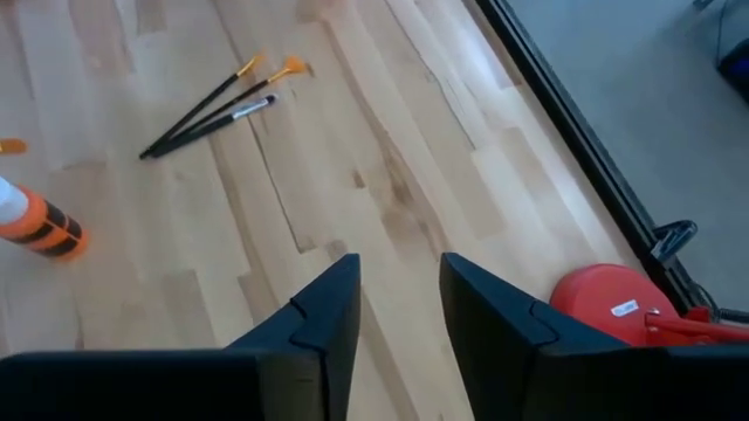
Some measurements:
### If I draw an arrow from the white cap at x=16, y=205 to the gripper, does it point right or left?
right

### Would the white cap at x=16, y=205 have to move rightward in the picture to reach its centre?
yes

